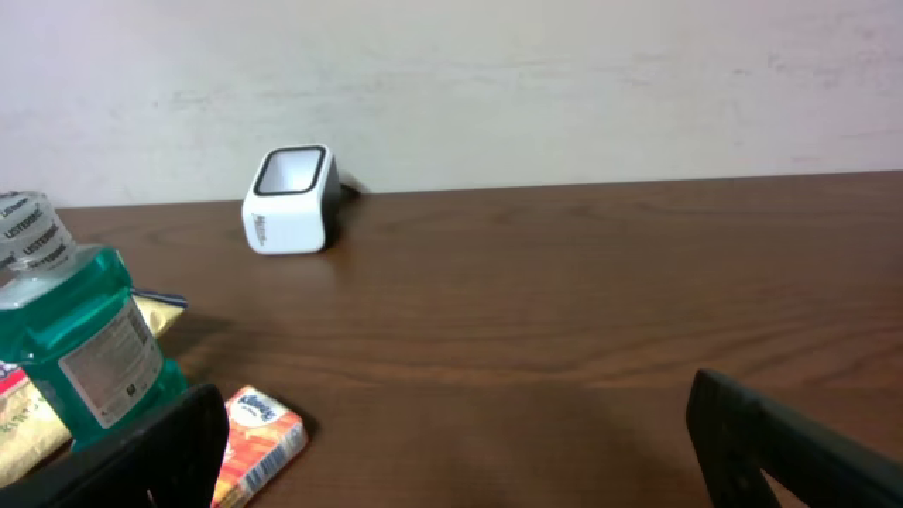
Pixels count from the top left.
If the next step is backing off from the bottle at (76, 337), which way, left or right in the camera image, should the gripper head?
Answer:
right
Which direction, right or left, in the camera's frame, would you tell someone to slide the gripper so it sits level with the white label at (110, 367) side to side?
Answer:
left
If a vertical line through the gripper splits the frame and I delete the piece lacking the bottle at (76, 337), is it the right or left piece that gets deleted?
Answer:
right
